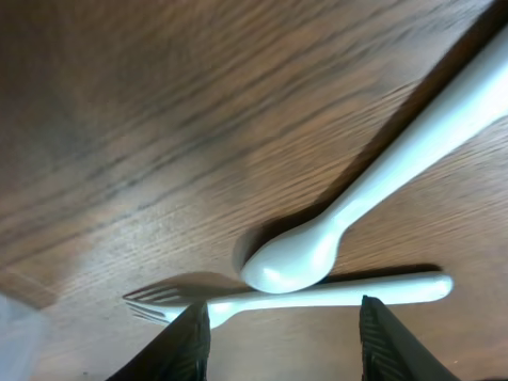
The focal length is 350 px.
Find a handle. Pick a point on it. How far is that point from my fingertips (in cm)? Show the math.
Where the fingertips would meet: at (275, 318), depth ≈ 9.5 cm
Handle: at (423, 287), depth ≈ 16.1 cm
Ahead = object depth − fingertip depth = 16.1 − 9.5 = 6.6 cm
Right of the fingertips ≈ 6.9 cm
Down from the fingertips ≈ 1.0 cm
Distance = √(ahead² + right² + down²) = √(6.6² + 6.9² + 1.0²) = 9.6 cm
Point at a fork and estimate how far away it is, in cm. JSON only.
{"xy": [157, 304], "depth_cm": 17.8}
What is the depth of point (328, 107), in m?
0.103
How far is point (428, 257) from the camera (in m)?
0.159
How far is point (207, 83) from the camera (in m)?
0.096
